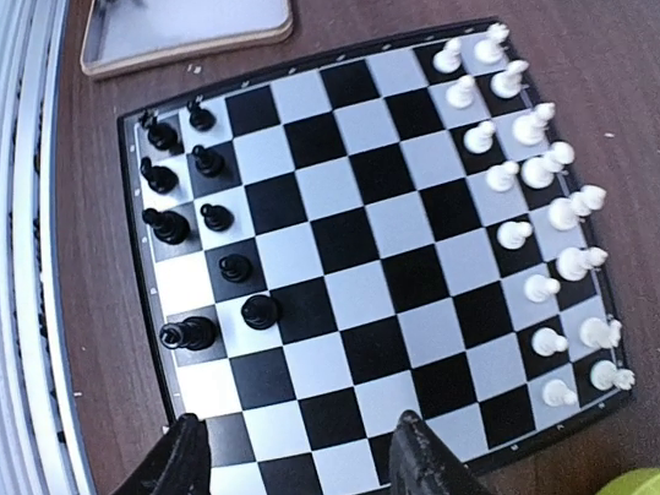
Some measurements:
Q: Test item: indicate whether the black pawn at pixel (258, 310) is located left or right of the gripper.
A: Left, that's it.
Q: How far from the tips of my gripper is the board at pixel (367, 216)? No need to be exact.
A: Roughly 15 centimeters.
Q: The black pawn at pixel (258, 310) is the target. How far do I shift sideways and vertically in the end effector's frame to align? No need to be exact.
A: It's 2 centimeters left and 5 centimeters down.
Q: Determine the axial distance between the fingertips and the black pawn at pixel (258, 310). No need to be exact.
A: That'd be 12 centimeters.
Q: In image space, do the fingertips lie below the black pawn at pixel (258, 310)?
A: Yes.
